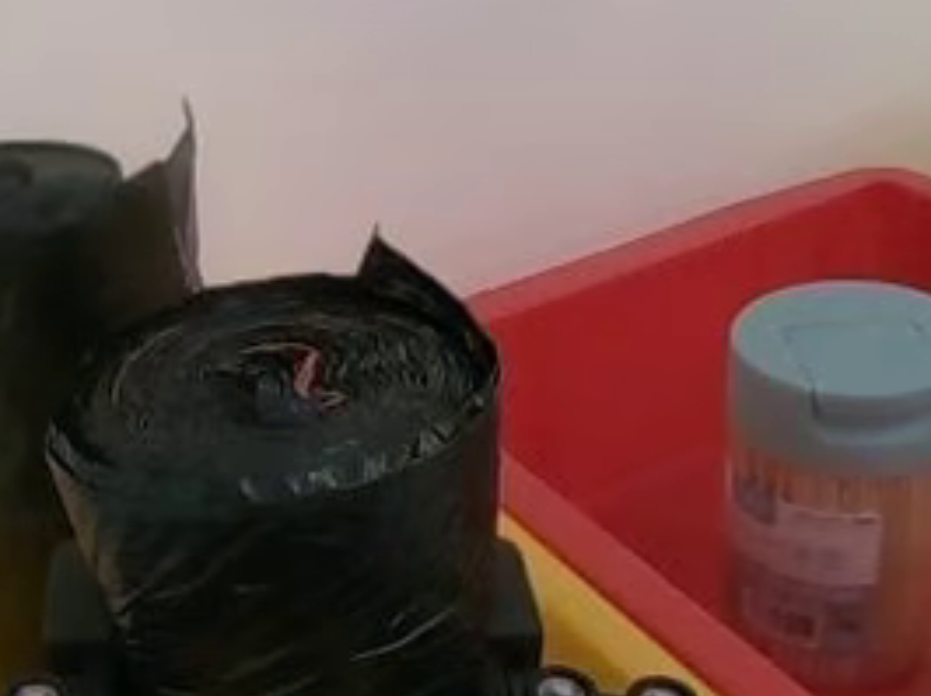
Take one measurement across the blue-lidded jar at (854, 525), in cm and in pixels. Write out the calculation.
Actual span: about 9.2 cm
Opposite edges: (854, 281), (854, 687)
Span in the image = 687 - 281 = 406 px
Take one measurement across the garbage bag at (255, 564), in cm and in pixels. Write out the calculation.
Actual span: about 4.4 cm
Opposite edges: (94, 572), (493, 554)
Span in the image = sqrt((493 - 94)^2 + (572 - 554)^2) = 399 px
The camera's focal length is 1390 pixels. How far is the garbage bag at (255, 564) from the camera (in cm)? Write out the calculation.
Distance from the camera = focal length * actual span / span in the image = 1390 * 4.4 / 399 = 15.3 cm
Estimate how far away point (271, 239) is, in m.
0.386
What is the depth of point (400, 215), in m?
0.399
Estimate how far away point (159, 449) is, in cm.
14.6
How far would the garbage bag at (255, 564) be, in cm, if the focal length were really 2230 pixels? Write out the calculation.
Distance from the camera = focal length * actual span / span in the image = 2230 * 4.4 / 399 = 24.6 cm
